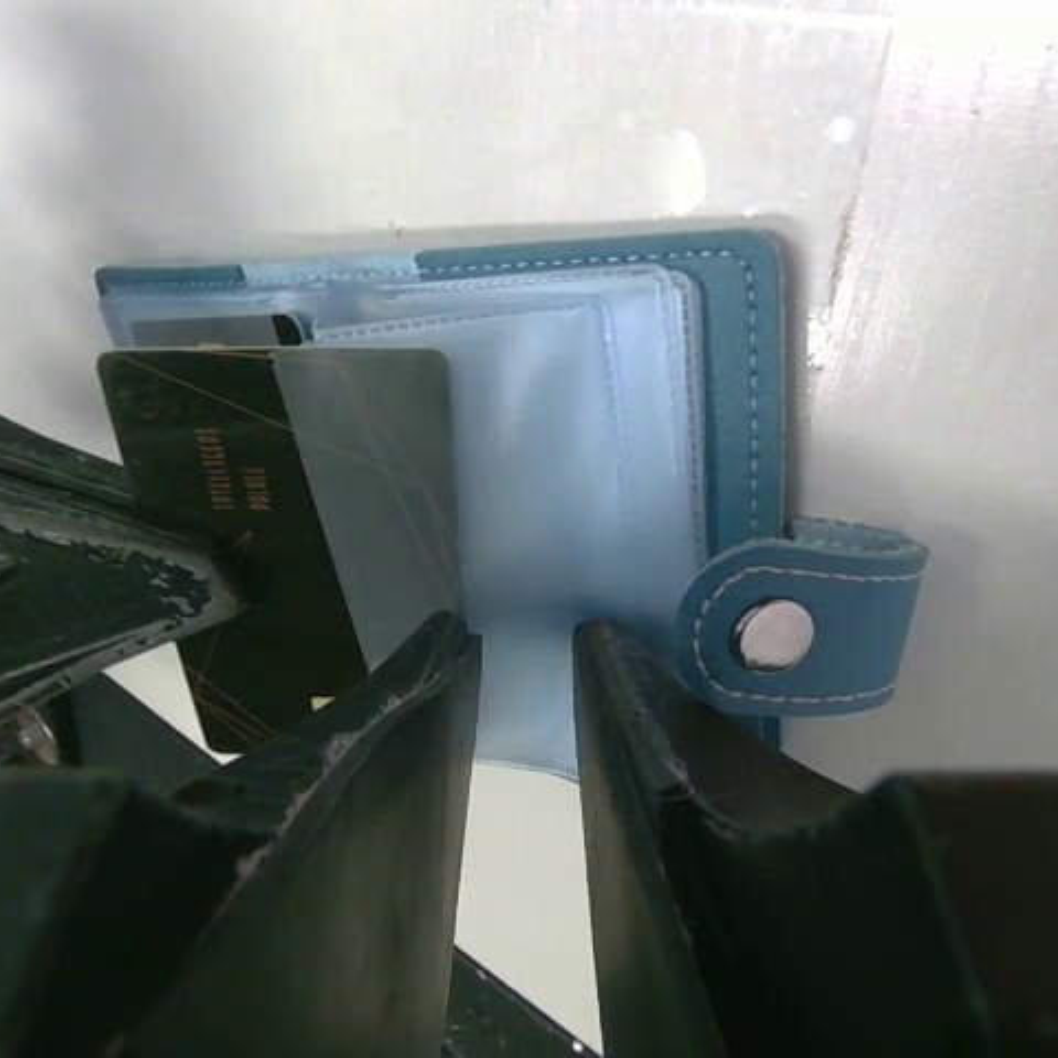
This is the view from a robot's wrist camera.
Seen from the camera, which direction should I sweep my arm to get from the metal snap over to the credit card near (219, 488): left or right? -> Left.
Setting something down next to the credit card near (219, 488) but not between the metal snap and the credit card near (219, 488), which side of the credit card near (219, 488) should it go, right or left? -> Left.
